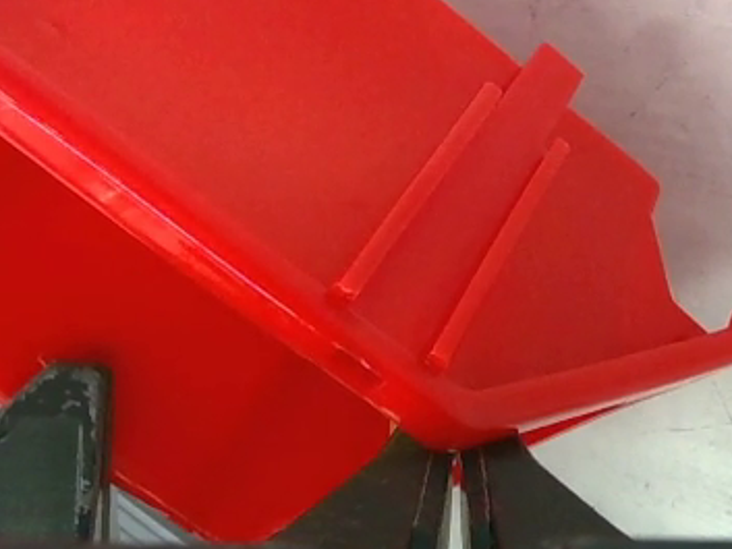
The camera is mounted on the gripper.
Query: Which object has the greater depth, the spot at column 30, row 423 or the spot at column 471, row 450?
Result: spot at column 30, row 423
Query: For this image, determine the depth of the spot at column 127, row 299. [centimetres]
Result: 20.9
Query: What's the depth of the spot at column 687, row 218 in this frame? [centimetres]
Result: 18.1
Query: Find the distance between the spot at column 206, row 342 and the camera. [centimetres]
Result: 21.3
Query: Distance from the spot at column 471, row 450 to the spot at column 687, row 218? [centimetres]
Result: 9.9
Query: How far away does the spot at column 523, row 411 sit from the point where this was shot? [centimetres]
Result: 11.0
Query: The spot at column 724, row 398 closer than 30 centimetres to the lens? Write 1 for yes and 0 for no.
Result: 1
